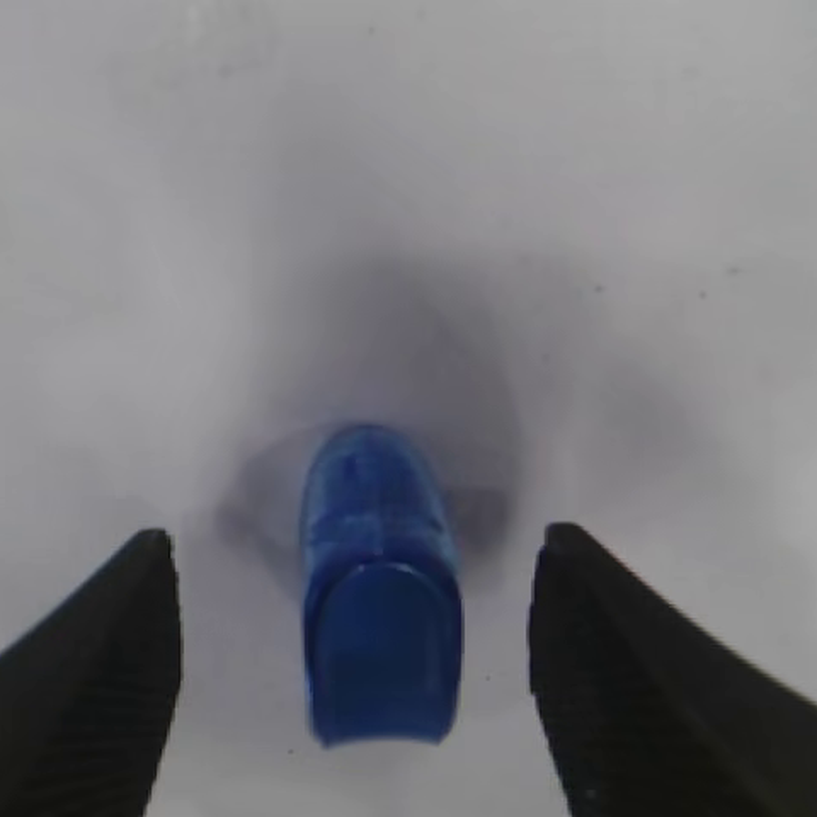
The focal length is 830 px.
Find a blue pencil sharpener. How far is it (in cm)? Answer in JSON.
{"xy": [378, 579], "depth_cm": 9.6}
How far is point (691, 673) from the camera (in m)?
0.080
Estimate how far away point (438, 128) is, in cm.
11.3
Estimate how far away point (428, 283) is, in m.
0.120
